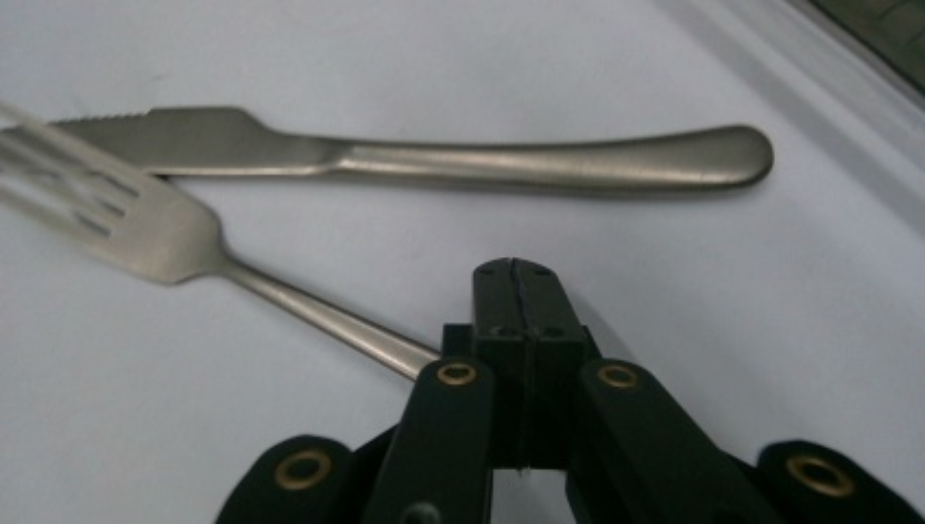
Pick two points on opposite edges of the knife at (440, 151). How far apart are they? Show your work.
Actual size ≈ 18.1 cm
Endpoints: (81, 137), (770, 164)
Apparent size = √((770 − 81)² + (164 − 137)²) = 690 px
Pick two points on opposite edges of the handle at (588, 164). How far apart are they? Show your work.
Actual size ≈ 10.1 cm
Endpoints: (370, 173), (771, 157)
Apparent size = √((771 − 370)² + (173 − 157)²) = 401 px
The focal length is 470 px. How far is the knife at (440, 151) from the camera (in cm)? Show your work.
Depth = focal length × actual size ÷ apparent size = 470 × 18.1 ÷ 690 = 12.3 cm
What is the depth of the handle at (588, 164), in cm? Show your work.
Depth = focal length × actual size ÷ apparent size = 470 × 10.1 ÷ 401 = 11.8 cm
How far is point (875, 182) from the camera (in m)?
0.12
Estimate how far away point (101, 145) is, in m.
0.13
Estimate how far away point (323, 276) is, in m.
0.12
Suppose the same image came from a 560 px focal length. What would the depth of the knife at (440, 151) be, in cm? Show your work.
Depth = focal length × actual size ÷ apparent size = 560 × 18.1 ÷ 690 = 14.7 cm
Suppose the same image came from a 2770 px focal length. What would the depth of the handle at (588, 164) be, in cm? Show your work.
Depth = focal length × actual size ÷ apparent size = 2770 × 10.1 ÷ 401 = 69.8 cm
